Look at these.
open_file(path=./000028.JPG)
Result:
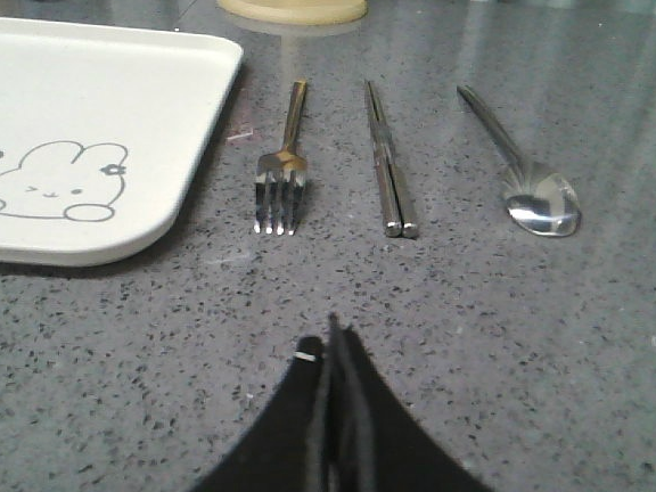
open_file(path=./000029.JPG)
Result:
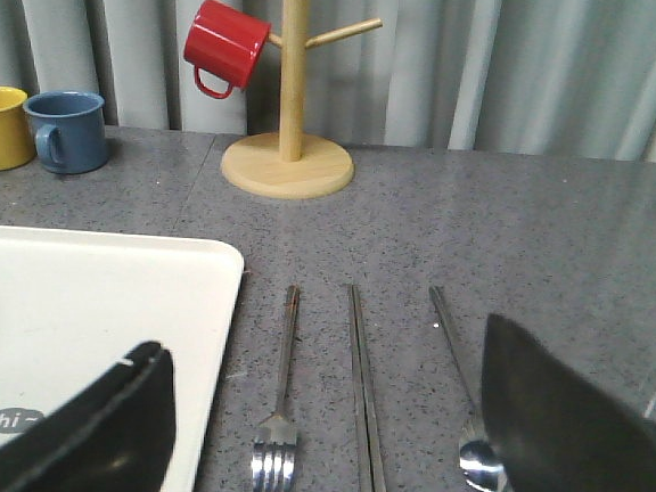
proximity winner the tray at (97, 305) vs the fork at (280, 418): the fork
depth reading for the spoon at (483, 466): 33.2 centimetres
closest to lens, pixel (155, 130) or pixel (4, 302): pixel (4, 302)
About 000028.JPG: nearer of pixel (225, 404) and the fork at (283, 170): pixel (225, 404)
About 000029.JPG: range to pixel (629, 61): 66.4 centimetres
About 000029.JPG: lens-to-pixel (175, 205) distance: 54.5 centimetres
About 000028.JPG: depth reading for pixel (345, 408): 8.7 centimetres
